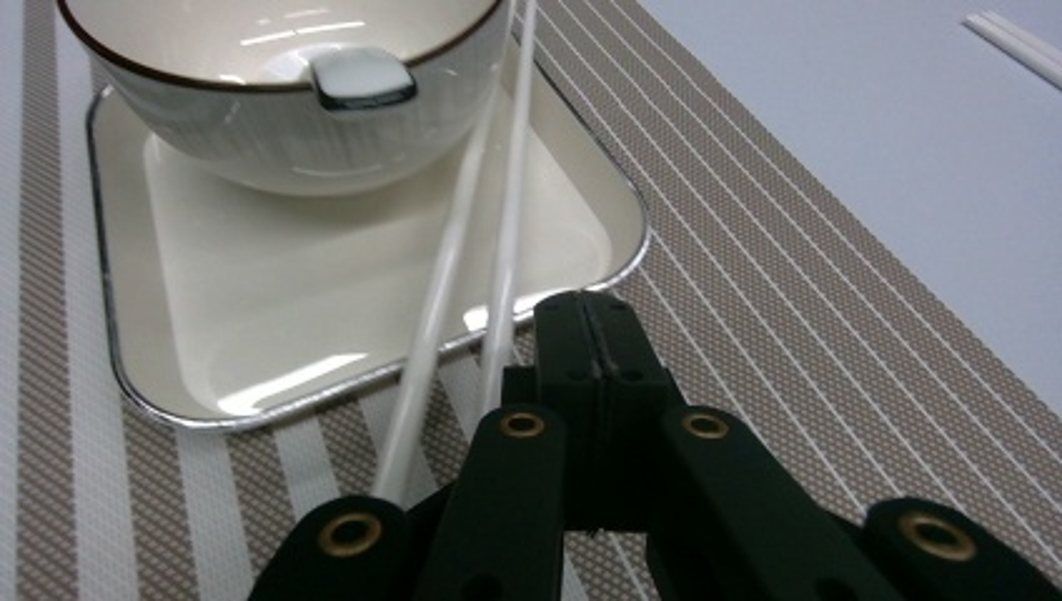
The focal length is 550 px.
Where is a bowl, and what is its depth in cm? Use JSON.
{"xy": [209, 56], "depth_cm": 17.5}
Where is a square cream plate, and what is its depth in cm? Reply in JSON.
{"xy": [266, 284], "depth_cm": 16.5}
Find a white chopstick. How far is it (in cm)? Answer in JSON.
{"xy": [1030, 51], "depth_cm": 26.6}
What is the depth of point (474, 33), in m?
0.134
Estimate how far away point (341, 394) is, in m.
0.139
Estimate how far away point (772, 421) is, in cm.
15.5
